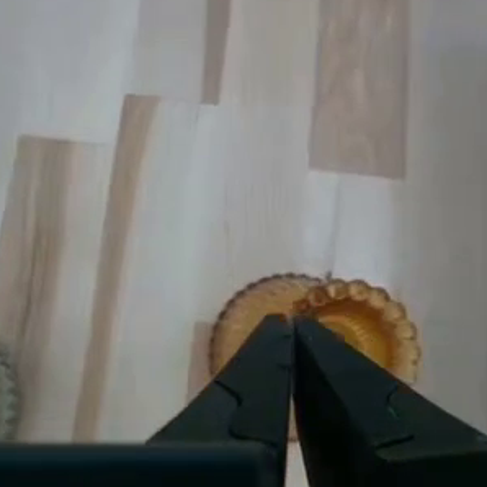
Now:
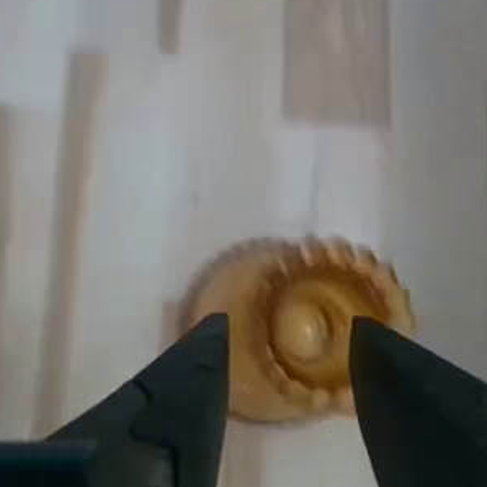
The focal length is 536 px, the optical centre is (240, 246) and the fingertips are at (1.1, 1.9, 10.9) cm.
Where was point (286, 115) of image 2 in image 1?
[312, 162]
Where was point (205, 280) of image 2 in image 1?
[233, 305]
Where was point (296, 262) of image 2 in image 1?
[320, 292]
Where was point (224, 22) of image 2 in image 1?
[262, 74]
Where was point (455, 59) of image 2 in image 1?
[465, 120]
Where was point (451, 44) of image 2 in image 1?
[462, 106]
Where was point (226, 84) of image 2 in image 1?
[260, 130]
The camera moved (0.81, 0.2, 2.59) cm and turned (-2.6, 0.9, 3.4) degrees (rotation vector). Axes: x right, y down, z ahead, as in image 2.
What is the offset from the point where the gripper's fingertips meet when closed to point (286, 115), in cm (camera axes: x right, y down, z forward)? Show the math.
In image 1: (312, 162)
Lens distortion: small
Corrected for the turn = (312, 162) rotated by (2.6, -0.9, -3.4) degrees = (298, 133)
Shift in y = 133 - 115 = 18 px
Pixels from centre = 133 - 246 = -113 px
Depth = (focal length * move down - pixels from centre * move ahead) / shift = (536 * 0.2 - (-113) * 2.59) / 18 = (107.2 - (-292.67)) / 18 = 399.87 / 18 = 22.2 cm
Right of the camera = (x - centre x) * depth / focal length = (286 - 240) * 22.2 / 536 = 1.9 cm
Down from the camera = (y - centre y) * depth / focal length = (115 - 246) * 22.2 / 536 = -5.4 cm
From the fingertips = (right, down, depth) - fingertips = (1.9, -5.4, 22.2) - (1.1, 1.9, 10.9) = (0.8, -7.3, 11.3) cm
Between the fingers? no
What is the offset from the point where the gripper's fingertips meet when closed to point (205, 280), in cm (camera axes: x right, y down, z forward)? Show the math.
In image 1: (233, 305)
Lens distortion: small
Corrected for the turn = (233, 305) rotated by (2.6, -0.9, -3.4) degrees = (227, 281)
Shift in x = 227 - 205 = 22 px
Pixels from centre = 227 - 240 = -13 px
Depth = (focal length * move right - pixels from centre * move ahead) / shift = (536 * 0.81 - (-13) * 2.59) / 22 = (434.16 - (-33.67)) / 22 = 467.83 / 22 = 21.3 cm
Right of the camera = (x - centre x) * depth / focal length = (205 - 240) * 21.3 / 536 = -1.4 cm
Down from the camera = (y - centre y) * depth / focal length = (280 - 246) * 21.3 / 536 = 1.4 cm
From the fingertips = (right, down, depth) - fingertips = (-1.4, 1.4, 21.3) - (1.1, 1.9, 10.9) = (-2.5, -0.5, 10.4) cm
Between the fingers? no
